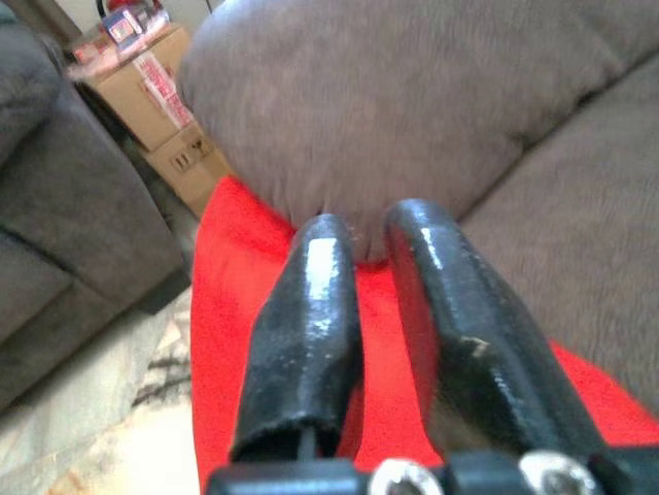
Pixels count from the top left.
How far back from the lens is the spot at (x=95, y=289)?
Around 835 millimeters
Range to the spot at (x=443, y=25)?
Around 248 millimeters
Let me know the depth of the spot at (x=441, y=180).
Around 250 millimeters
